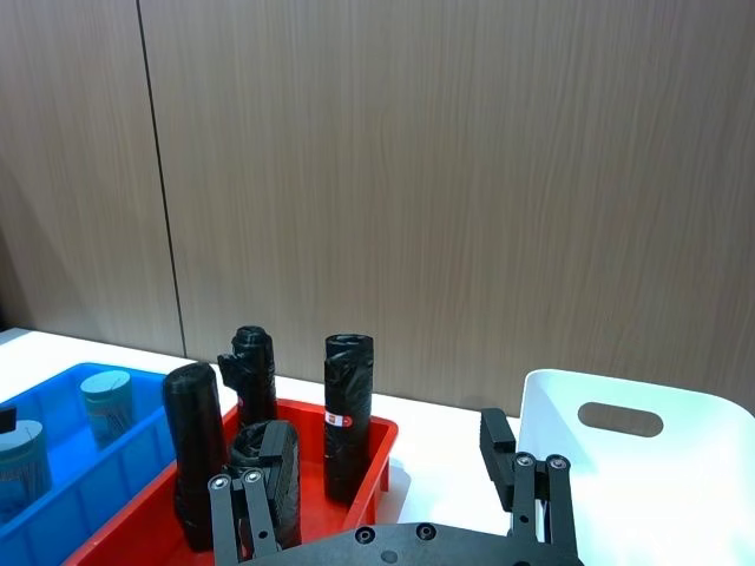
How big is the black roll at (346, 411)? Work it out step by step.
Real span ~ 16.1 cm
Endpoints: (343, 501), (350, 335)
Apparent span = sqrt((350 - 343)**2 + (501 - 335)**2) = 166 px
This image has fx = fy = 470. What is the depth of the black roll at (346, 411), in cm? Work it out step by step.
Depth = focal length * real span / apparent span = 470 * 16.1 / 166 = 45.6 cm
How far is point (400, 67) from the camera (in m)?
0.516
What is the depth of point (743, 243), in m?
0.462
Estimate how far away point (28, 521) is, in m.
0.347
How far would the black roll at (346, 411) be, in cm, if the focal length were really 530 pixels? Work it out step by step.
Depth = focal length * real span / apparent span = 530 * 16.1 / 166 = 51.4 cm
